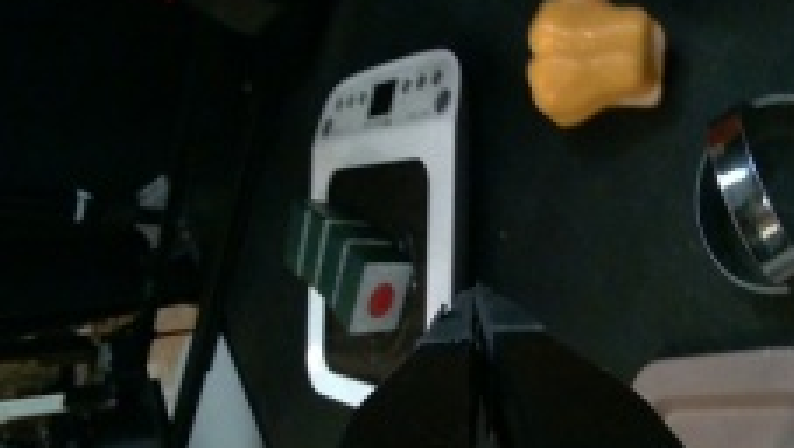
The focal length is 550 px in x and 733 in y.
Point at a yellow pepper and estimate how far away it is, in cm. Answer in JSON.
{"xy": [592, 54], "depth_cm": 26.2}
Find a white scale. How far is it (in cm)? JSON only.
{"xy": [379, 131], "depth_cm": 39.1}
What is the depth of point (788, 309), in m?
0.227
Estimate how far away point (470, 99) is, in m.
0.367
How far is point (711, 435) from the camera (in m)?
0.242
